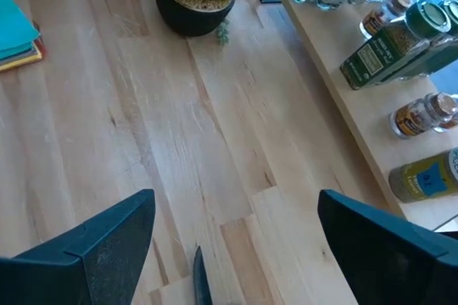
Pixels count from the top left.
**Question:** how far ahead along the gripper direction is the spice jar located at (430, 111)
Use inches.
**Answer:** 8.7

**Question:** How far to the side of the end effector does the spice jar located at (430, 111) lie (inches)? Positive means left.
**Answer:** -9.7

